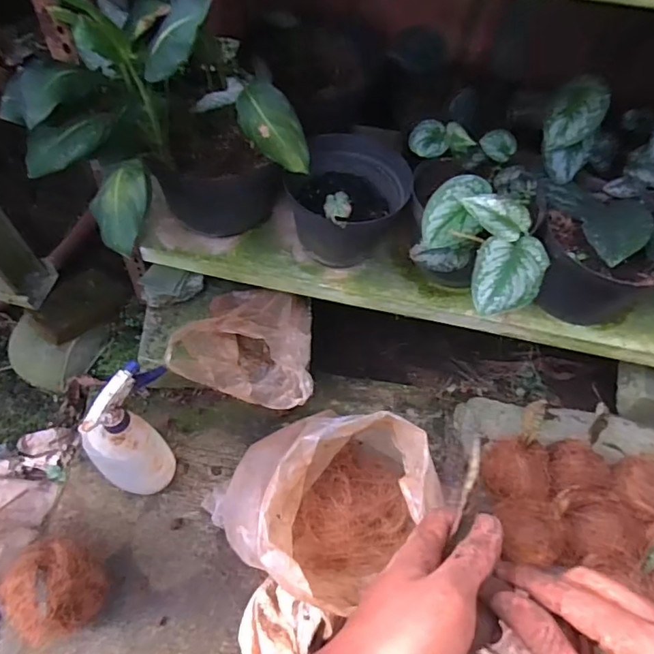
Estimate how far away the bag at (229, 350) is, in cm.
77.1
